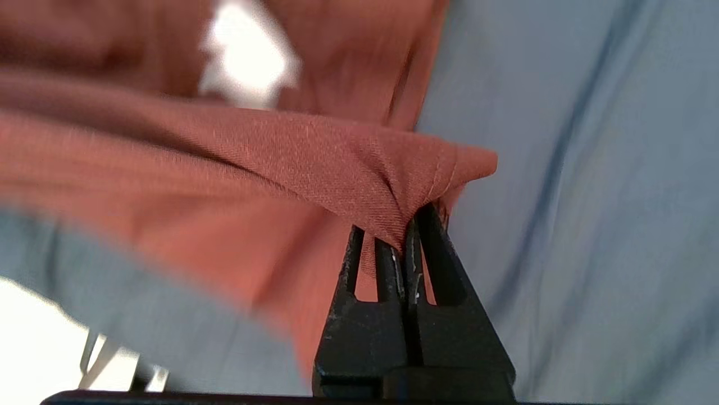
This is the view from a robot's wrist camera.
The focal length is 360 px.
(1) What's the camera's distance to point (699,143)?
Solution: About 9.4 in.
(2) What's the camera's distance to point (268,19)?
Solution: About 9.6 in.
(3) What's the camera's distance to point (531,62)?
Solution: About 10.1 in.
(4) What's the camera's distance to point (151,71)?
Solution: About 9.7 in.
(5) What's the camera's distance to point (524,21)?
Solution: About 10.1 in.
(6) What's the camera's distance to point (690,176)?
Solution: About 9.5 in.
